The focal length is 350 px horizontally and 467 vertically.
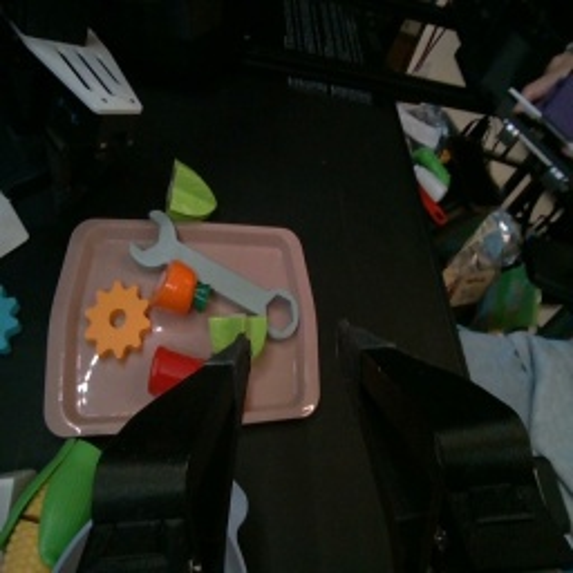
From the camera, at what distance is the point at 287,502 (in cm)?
28.7

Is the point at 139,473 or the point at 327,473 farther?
the point at 327,473

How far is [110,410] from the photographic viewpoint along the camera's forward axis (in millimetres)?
275

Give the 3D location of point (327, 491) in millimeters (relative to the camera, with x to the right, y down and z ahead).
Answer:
(34, 130, 299)

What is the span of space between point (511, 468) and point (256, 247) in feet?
1.044

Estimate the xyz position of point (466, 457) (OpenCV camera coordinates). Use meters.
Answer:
(0.036, 0.026, 0.071)

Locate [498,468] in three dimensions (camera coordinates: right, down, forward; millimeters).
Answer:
(43, 28, 71)

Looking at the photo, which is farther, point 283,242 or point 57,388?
point 283,242

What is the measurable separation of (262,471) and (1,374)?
210 millimetres

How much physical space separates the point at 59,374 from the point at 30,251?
4.04 inches

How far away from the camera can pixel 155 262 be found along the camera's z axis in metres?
0.324

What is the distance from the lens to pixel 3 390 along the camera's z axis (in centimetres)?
26.1

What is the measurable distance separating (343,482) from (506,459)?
0.839ft

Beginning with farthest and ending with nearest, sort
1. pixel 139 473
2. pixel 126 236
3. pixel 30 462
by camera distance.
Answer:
pixel 126 236
pixel 30 462
pixel 139 473

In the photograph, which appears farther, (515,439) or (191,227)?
(191,227)

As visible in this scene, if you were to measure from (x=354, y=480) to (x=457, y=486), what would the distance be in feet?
0.849

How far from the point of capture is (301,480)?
0.297 metres

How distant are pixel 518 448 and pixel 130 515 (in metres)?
0.079

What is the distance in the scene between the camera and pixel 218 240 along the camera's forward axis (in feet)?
1.184

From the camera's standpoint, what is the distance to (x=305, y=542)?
0.279 metres

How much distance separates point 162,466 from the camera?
0.070 meters

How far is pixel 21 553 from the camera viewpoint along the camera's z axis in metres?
0.205

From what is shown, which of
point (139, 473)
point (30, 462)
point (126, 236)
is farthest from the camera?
point (126, 236)
